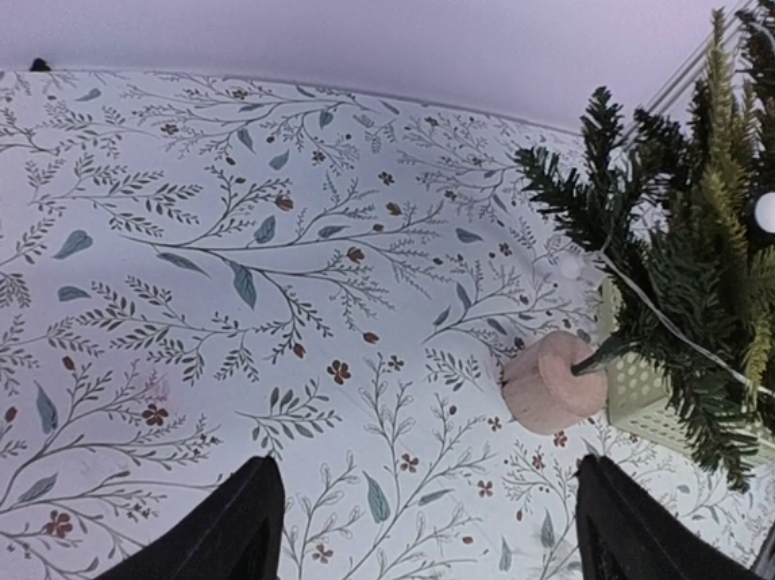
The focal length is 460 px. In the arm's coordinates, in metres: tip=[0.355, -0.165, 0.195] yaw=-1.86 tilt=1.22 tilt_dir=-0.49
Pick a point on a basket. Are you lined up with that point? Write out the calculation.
Basket: pixel (640, 412)
Where the gripper would land if it went straight down: (272, 533)
Error right in the picture: about 0.301 m
Error up in the picture: about 0.111 m
Picture right, in the arm's axes = (cos(yaw), sin(yaw)) = (cos(-1.86), sin(-1.86)) = (-0.285, -0.958)
Picture up, in the arm's axes = (-sin(yaw), cos(yaw)) = (0.958, -0.285)
Move = error right * picture right + error up * picture up = 0.301 * (-0.285, -0.958) + 0.111 * (0.958, -0.285) = (0.021, -0.320) m
New position = tip + move = (0.355, -0.165) + (0.021, -0.320) = (0.376, -0.485) m
Length of the move = sqrt(0.021^2 + (-0.320)^2) = 0.321 m
Lined up (within 0.02 m)? 0.321 >= 0.02, so no
